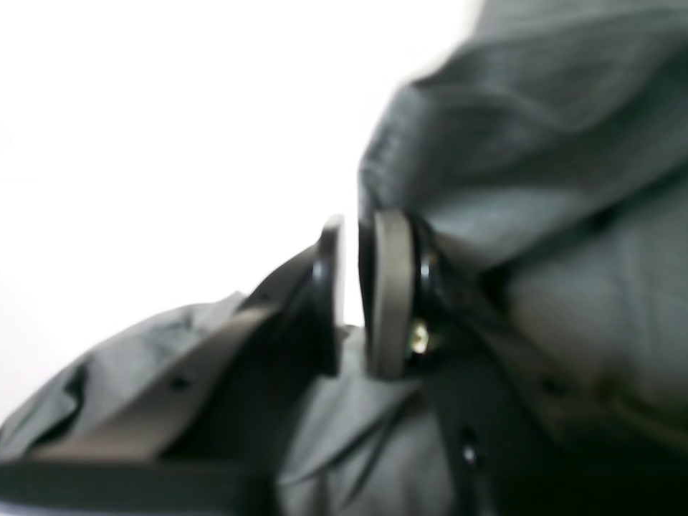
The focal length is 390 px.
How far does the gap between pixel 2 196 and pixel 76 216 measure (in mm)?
78

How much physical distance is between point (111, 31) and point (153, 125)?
81 mm

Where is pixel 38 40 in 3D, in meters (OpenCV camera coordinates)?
(-0.218, -0.156, 0.289)

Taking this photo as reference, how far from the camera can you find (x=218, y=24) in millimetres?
228

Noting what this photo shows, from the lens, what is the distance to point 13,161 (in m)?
0.286

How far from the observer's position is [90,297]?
246mm

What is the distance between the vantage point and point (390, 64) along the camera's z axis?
0.609 feet

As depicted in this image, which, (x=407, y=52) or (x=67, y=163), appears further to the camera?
(x=67, y=163)

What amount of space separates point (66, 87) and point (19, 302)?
0.148 meters

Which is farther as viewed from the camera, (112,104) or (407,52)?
(112,104)

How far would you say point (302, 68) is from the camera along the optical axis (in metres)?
0.205

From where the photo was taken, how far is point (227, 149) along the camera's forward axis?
0.218 meters

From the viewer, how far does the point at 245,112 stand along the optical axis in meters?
0.215

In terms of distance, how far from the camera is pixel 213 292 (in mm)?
212

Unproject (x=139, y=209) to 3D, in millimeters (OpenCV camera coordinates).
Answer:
(-120, -29, 238)

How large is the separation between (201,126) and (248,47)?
51mm

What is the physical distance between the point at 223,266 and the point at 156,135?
9.5 cm

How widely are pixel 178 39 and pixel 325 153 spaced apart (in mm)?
128

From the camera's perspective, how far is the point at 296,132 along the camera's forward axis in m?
0.202

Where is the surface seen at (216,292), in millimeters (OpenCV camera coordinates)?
(-67, 19, 211)
